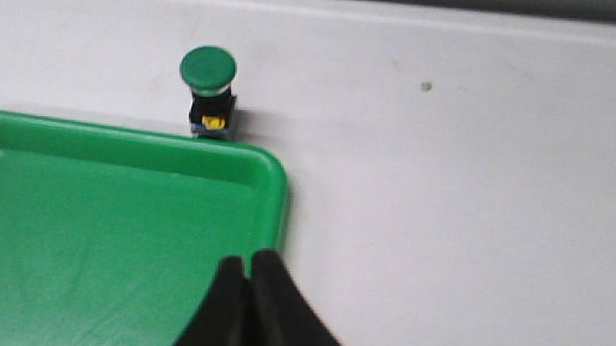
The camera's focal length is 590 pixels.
(1) Suppose the photo fades out column by column, beginning on the right. Is the green button at (208, 67) gone before the middle of the picture?
Solution: no
(2) Which of the image's two halves, right or left, should you print if you want the green button at (208, 67) in the print?
Solution: left
